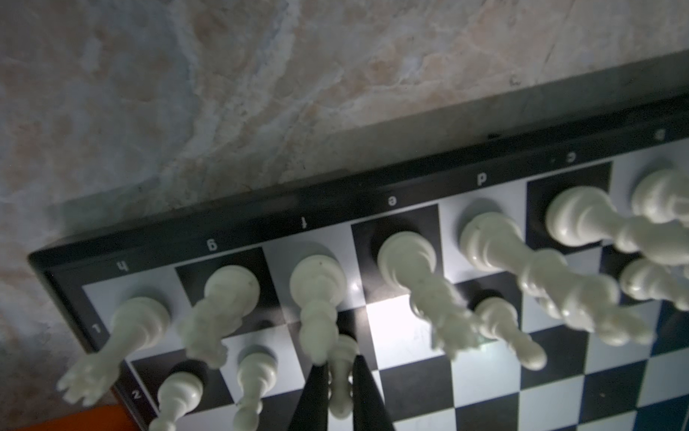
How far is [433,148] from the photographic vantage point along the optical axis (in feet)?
0.333

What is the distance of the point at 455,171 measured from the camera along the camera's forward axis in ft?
0.285

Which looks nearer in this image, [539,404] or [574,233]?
[574,233]

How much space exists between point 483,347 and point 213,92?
14.3 cm

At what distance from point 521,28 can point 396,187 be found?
7.0 cm

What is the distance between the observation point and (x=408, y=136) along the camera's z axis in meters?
0.099

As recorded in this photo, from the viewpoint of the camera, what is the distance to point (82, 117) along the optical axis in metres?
0.086

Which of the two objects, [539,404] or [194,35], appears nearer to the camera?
[194,35]

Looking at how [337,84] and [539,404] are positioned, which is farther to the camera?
[539,404]

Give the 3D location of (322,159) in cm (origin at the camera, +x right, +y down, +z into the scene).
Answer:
(-0.9, -2.0, 9.8)

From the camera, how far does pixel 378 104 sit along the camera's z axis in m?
0.095

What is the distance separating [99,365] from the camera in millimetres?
67

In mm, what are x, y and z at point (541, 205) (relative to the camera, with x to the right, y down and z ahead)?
(71, -3, 94)

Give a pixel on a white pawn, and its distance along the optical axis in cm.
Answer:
(340, 397), 8.2 cm

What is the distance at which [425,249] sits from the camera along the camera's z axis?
8.5 cm

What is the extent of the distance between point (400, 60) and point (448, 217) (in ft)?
0.179

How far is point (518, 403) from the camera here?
0.402 ft

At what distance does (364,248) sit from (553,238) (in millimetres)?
72
